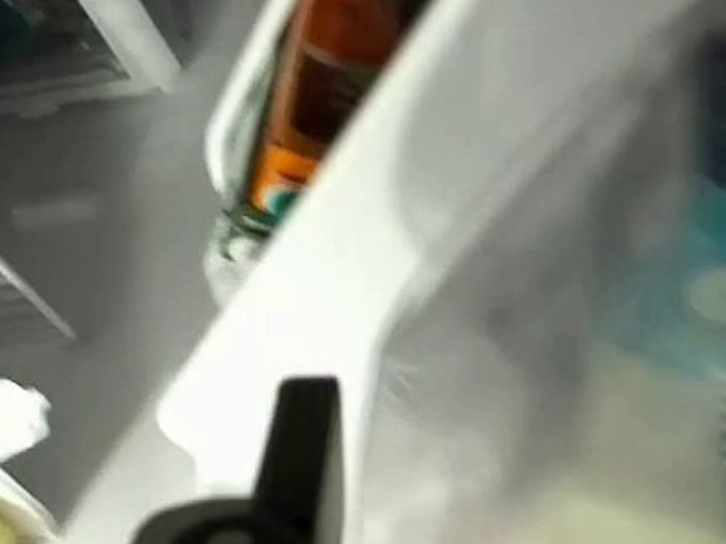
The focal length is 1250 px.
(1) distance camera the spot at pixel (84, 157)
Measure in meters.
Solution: 1.187 m
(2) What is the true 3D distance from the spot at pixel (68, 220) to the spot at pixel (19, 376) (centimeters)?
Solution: 16.7 cm
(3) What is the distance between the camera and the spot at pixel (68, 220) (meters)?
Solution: 1.142 m
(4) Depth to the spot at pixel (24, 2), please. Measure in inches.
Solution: 42.1 in
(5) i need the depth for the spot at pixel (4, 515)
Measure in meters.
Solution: 0.902 m
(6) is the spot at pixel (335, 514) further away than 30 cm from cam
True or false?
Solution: false
